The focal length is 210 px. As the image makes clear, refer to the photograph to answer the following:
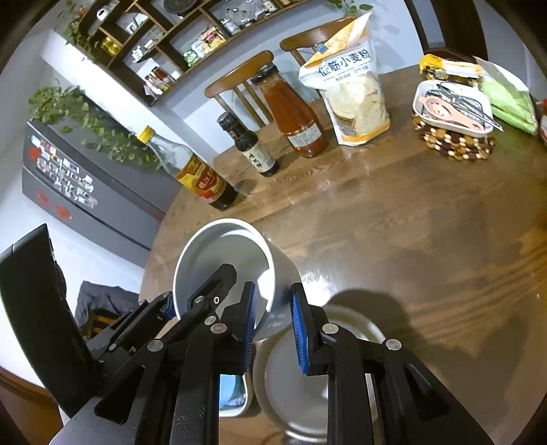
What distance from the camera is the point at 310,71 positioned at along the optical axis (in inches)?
9.56

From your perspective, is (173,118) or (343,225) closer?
(343,225)

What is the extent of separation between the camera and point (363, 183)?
29.4cm

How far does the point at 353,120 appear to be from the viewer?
286 millimetres

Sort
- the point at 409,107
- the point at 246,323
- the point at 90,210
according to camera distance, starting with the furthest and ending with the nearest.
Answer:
the point at 90,210, the point at 409,107, the point at 246,323

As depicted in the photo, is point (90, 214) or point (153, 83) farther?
point (90, 214)

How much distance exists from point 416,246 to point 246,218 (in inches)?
11.72

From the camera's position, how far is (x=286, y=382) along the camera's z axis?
183 millimetres

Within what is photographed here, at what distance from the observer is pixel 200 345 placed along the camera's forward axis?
66 millimetres

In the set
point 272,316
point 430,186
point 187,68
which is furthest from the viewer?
point 187,68

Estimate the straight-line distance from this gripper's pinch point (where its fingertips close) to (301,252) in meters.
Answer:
0.178

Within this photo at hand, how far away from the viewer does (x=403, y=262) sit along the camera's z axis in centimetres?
21.4

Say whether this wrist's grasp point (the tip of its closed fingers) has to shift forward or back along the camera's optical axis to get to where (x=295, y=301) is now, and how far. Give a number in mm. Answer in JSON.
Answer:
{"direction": "back", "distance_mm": 25}

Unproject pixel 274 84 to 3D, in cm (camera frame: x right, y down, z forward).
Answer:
(0.3, -23.5, 27.0)

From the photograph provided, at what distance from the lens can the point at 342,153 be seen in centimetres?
34.6

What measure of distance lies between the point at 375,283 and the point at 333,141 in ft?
0.923

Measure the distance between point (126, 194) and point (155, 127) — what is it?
47.7cm

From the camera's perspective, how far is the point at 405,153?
0.892 feet

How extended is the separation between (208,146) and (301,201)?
1366 millimetres

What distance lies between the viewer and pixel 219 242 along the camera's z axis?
154 mm

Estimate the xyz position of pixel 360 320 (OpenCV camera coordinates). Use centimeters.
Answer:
(7.8, 7.6, 16.3)

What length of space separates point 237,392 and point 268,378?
2.91 inches

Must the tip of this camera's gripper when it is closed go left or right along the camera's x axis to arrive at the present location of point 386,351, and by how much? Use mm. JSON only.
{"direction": "right", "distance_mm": 42}

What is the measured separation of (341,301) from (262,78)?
1.107ft

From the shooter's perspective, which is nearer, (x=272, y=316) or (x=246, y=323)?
(x=246, y=323)

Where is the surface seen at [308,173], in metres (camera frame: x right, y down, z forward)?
(0.066, -0.111, 0.369)

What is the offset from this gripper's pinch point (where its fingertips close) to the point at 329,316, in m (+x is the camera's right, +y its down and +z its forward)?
(0.054, 0.042, 0.055)
